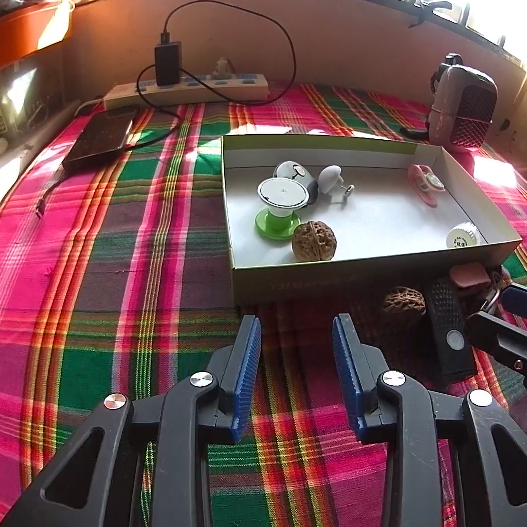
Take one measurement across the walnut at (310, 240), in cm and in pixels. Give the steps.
Physical size ≈ 2.8 cm
Edge pixels: (291, 242), (336, 239)
Size in the image = √((336 - 291)² + (242 - 239)²) = 45 px
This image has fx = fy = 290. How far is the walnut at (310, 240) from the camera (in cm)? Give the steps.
Depth = focal length × physical size / size in the image = 290 × 2.8 / 45 = 18.0 cm
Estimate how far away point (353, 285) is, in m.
0.175
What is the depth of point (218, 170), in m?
0.255
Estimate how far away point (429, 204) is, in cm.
26.6
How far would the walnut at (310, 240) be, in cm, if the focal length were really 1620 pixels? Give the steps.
Depth = focal length × physical size / size in the image = 1620 × 2.8 / 45 = 100.8 cm
